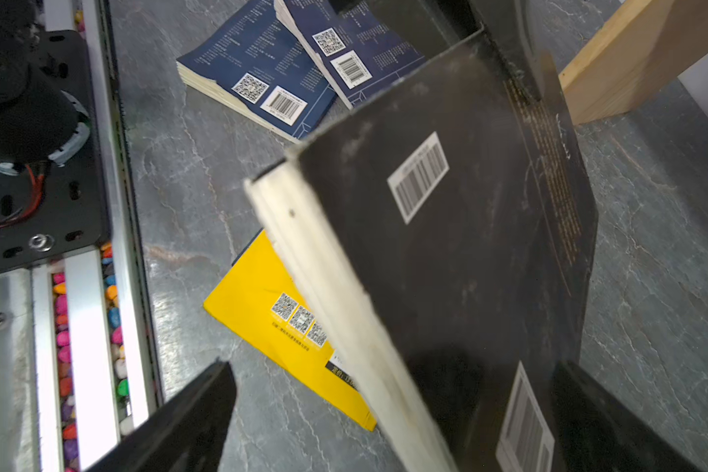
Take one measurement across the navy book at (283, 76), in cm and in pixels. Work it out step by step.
True size ~ 14.0 cm
Edge pixels: (231, 16), (321, 118)
Size in pixels = sqrt((321 - 231)**2 + (118 - 16)**2) = 136 px
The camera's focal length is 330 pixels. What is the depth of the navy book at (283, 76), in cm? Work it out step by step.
Distance from the camera = focal length * true size / size in pixels = 330 * 14.0 / 136 = 34.0 cm
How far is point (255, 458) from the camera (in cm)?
22.4
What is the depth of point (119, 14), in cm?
33.1
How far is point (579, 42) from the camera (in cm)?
47.8
